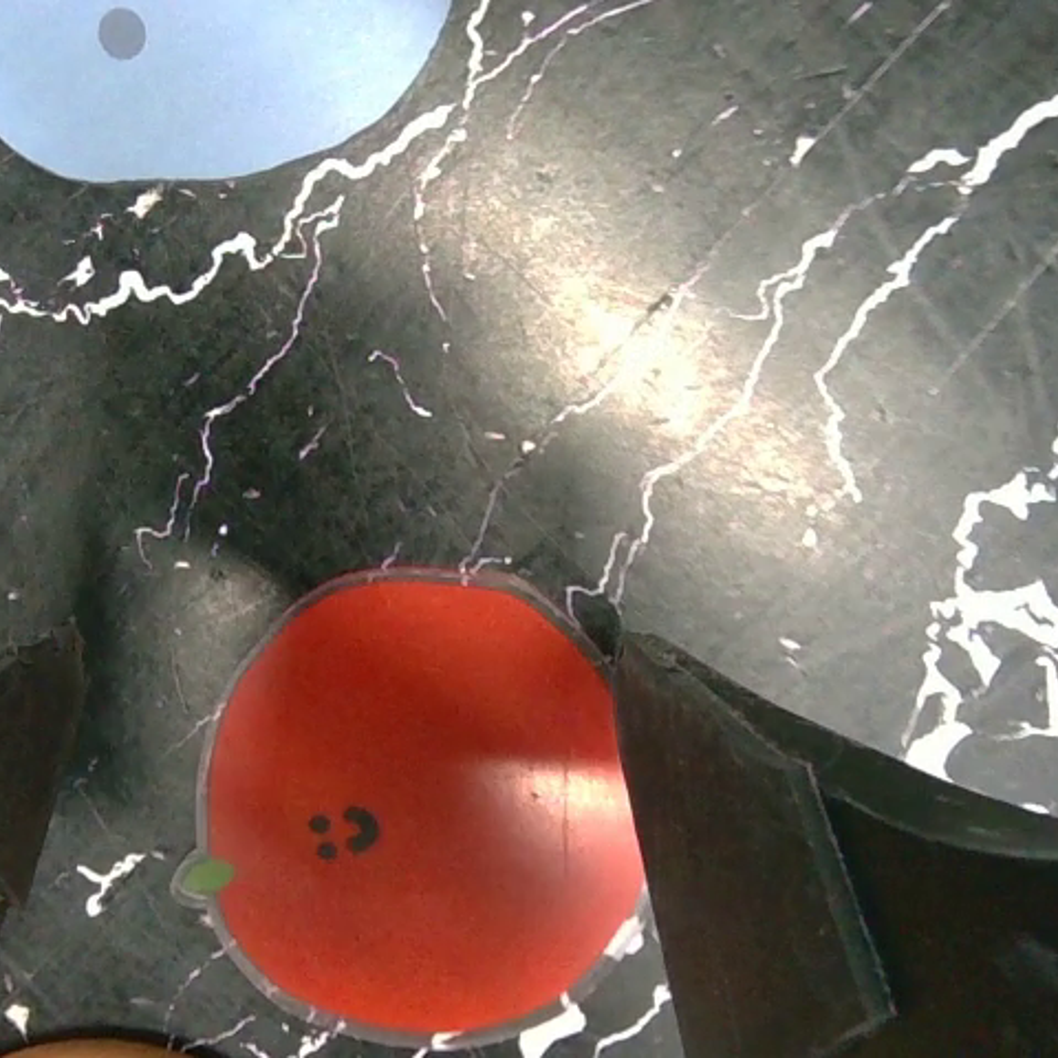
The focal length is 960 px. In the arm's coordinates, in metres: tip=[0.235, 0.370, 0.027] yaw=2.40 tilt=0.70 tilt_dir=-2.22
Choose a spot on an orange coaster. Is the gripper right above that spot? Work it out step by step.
Orange coaster: at (411, 871)
Going straight down, the gripper lands at: (344, 637)
Gap right in the image ≈ 0.011 m
Gap up in the image ≈ -0.042 m
Image right, in the arm's axes = (cos(yaw), sin(yaw)) = (cos(2.40), sin(2.40)) = (-0.737, 0.675)
Image up, in the arm's axes = (-sin(yaw), cos(yaw)) = (-0.675, -0.737)
Move = gap right * image right + gap up * image up = 0.011 * (-0.737, 0.675) + (-0.042) * (-0.675, -0.737) = (0.020, 0.038) m
Target = tip + move = (0.235, 0.370) + (0.020, 0.038) = (0.255, 0.408) m
Length of the move = sqrt(0.020^2 + 0.038^2) = 0.043 m
Lined up (within 0.02 m)? 0.043 >= 0.02, so no
